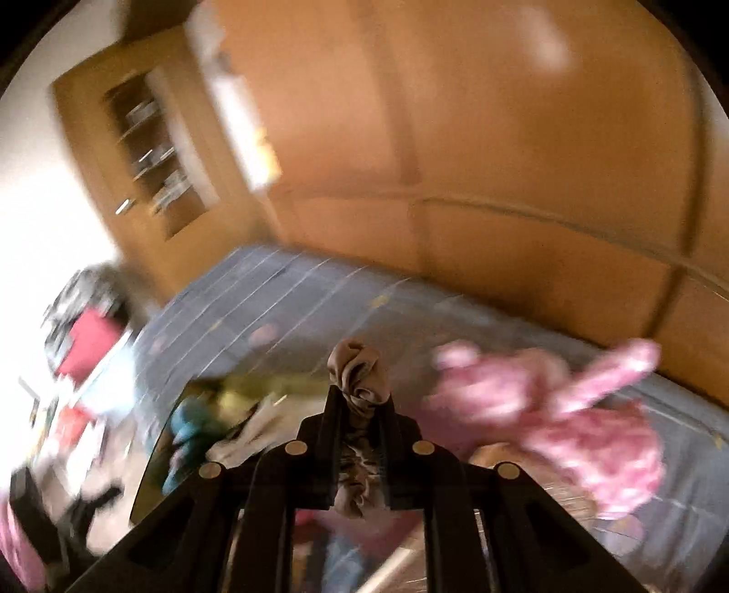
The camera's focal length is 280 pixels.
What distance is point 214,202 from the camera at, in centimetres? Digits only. 159.3
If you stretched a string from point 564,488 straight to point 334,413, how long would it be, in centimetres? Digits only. 16.2
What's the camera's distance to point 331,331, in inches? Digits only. 17.3
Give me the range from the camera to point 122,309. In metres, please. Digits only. 1.111
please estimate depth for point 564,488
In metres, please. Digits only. 0.118
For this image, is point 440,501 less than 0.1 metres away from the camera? Yes
